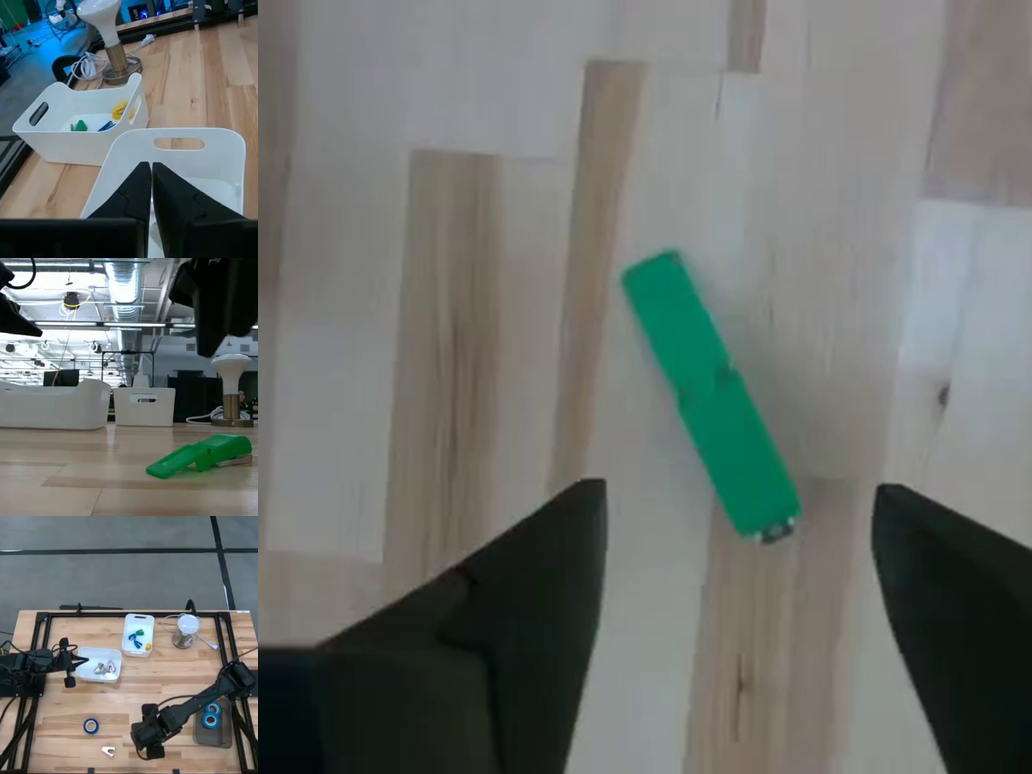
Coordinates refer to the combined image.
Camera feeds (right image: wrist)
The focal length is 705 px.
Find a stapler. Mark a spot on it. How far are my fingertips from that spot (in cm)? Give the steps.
Where the fingertips would meet: pixel (745, 514), depth ≈ 10.9 cm
Stapler: pixel (710, 422), depth ≈ 17.3 cm
Ahead = object depth - fingertip depth = 17.3 - 10.9 = 6.4 cm
Right of the fingertips ≈ -0.3 cm
Down from the fingertips ≈ -1.2 cm
Total distance = sqrt(ahead^2 + right^2 + down^2) = sqrt(6.4^2 + (-0.3)^2 + (-1.2)^2) = 6.5 cm
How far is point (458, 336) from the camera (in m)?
0.185
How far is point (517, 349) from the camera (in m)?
0.185
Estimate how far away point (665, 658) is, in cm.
19.2
